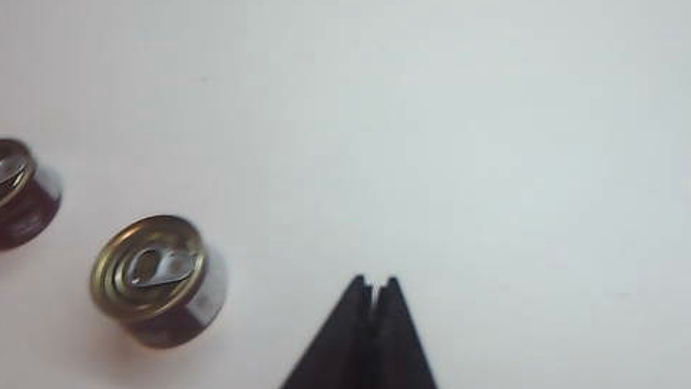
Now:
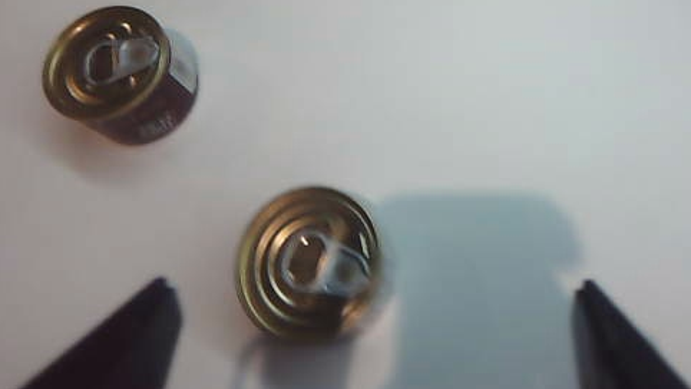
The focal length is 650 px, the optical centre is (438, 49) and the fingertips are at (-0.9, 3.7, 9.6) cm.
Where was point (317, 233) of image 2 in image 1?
[155, 247]
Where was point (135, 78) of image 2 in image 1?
[6, 185]
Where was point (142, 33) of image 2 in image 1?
[14, 154]
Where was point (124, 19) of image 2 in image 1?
[1, 149]
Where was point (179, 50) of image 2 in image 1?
[45, 168]
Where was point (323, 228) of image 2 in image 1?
[160, 244]
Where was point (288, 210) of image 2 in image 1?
[134, 236]
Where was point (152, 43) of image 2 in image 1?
[21, 158]
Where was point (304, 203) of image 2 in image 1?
[145, 230]
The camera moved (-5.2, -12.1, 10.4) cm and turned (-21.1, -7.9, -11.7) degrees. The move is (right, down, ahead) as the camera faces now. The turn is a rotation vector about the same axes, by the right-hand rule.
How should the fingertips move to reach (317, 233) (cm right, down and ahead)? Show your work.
Same point in image 1: (155, 247)
Lens distortion: small
Corrected for the turn = (155, 247) rotated by (21.1, 7.9, 11.7) degrees = (254, -48)
Disparity in y = -48 - 233 = -281 px
Pixels from centre = -48 - 49 = -97 px
Depth = (focal length · move down - pixels from centre · move ahead) / disparity = (650 · (-12.1) - (-97) · 10.4) / (-281) = (-7865 - (-1008.8)) / (-281) = -6856.2 / (-281) = 24.4 cm
Right of the camera = (x - centre x) · depth / focal length = (317 - 438) · 24.4 / 650 = -4.5 cm
Down from the camera = (y - centre y) · depth / focal length = (233 - 49) · 24.4 / 650 = 6.9 cm
Offset = (right, down, depth) - fingertips = (-4.5, 6.9, 24.4) - (-0.9, 3.7, 9.6) = (-3.6, 3.2, 14.8) cm
Would closing now pinch that exact spot? no
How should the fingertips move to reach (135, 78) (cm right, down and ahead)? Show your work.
Same point in image 1: (6, 185)
Lens distortion: small
Corrected for the turn = (6, 185) rotated by (21.1, 7.9, 11.7) degrees = (127, -134)
Disparity in y = -134 - 78 = -212 px
Pixels from centre = -134 - 49 = -183 px
Depth = (focal length · move down - pixels from centre · move ahead) / disparity = (650 · (-12.1) - (-183) · 10.4) / (-212) = (-7865 - (-1903.2)) / (-212) = -5961.8 / (-212) = 28.1 cm
Right of the camera = (x - centre x) · depth / focal length = (135 - 438) · 28.1 / 650 = -13.1 cm
Down from the camera = (y - centre y) · depth / focal length = (78 - 49) · 28.1 / 650 = 1.3 cm
Offset = (right, down, depth) - fingertips = (-13.1, 1.3, 28.1) - (-0.9, 3.7, 9.6) = (-12.2, -2.4, 18.5) cm
Would closing now pinch that exact spot? no
